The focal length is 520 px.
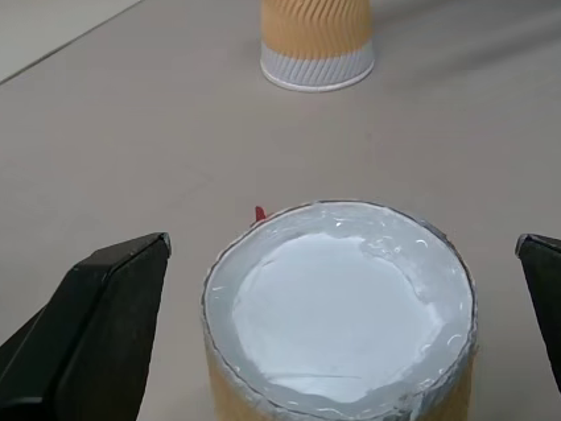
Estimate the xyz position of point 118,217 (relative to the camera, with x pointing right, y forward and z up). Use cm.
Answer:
(-7.2, 23.3, -0.3)

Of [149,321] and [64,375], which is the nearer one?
[64,375]

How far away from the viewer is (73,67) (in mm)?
340

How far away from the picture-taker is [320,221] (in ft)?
0.350

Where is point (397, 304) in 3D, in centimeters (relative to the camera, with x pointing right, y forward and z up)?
(2.1, 9.1, -1.7)

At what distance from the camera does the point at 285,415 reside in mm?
80

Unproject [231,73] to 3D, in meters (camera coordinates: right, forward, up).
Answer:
(-0.029, 0.315, 0.082)

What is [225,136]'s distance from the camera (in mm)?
269

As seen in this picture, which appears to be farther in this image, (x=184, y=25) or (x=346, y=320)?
(x=184, y=25)

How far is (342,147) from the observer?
0.832ft

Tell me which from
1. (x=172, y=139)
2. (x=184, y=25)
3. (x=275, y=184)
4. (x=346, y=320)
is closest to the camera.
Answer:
(x=346, y=320)

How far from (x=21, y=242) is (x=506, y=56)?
27.5cm

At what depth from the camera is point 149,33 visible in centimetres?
36.4

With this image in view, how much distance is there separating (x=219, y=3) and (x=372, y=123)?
0.188 meters

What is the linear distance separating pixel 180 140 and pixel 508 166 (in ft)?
0.527

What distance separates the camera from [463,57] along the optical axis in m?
0.303

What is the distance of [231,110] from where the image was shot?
0.937ft

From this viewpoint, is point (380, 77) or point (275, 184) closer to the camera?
point (275, 184)

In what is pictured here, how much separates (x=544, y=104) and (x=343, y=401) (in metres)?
0.239

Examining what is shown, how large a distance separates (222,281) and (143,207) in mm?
150

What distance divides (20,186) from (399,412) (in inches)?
9.22

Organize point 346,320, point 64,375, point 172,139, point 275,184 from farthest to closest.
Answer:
point 172,139
point 275,184
point 346,320
point 64,375

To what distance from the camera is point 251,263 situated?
10.0 centimetres
